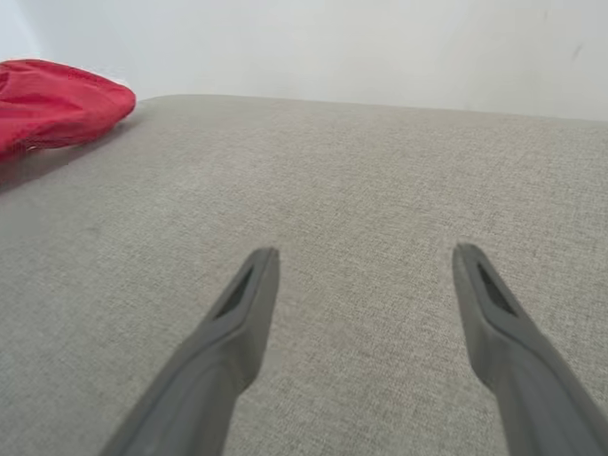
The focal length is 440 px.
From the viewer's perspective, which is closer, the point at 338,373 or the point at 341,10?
the point at 338,373

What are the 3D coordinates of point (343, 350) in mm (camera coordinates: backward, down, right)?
(-170, 48, 15)

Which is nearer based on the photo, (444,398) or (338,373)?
(444,398)

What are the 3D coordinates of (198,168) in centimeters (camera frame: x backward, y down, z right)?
(-34.5, -4.4, -7.6)

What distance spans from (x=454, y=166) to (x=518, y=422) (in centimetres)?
21.3

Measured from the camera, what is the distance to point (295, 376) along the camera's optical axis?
0.17 meters

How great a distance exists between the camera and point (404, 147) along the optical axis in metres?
0.30

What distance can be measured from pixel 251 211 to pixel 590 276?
186 mm

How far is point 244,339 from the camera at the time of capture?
0.286 feet

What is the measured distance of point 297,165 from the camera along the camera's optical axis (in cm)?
30.8

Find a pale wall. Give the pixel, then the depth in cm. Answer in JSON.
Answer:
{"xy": [434, 2], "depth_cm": 48.7}

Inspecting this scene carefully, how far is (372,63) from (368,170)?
0.36m

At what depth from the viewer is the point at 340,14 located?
57.3 centimetres

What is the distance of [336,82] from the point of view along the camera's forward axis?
2.078ft

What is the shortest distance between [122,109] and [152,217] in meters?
0.27

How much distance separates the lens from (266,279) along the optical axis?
0.10 metres

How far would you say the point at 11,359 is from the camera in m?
0.23

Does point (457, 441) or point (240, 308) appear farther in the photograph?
point (457, 441)
